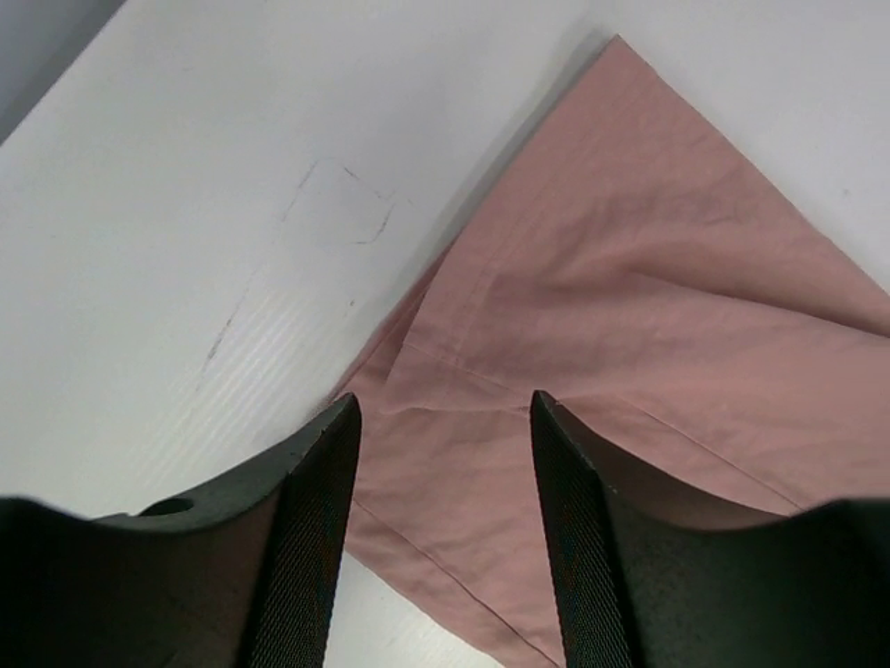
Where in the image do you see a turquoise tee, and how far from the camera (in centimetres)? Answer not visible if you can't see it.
not visible
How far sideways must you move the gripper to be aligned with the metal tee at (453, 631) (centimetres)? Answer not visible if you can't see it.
not visible
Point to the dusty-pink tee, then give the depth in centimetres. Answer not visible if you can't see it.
(654, 320), 26.7 centimeters
